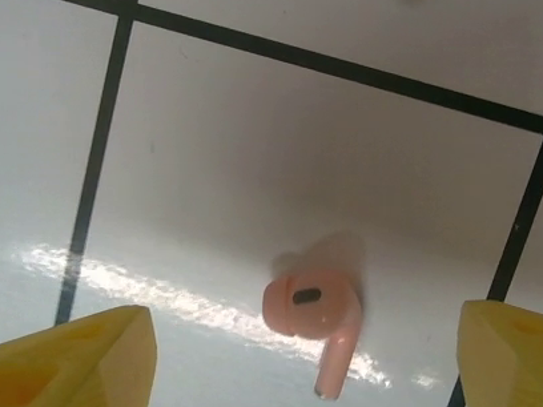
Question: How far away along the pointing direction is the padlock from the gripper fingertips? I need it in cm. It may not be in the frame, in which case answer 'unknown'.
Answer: unknown

